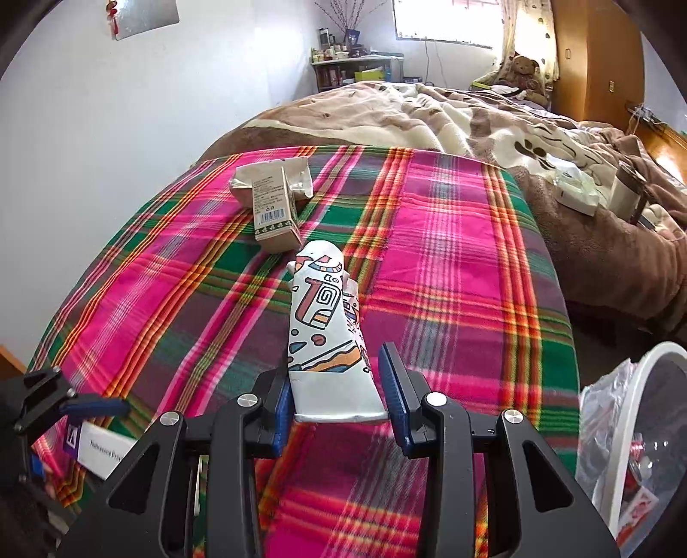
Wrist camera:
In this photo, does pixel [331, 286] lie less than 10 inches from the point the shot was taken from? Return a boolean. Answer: true
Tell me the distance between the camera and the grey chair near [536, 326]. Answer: not in frame
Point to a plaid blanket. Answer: [451, 258]
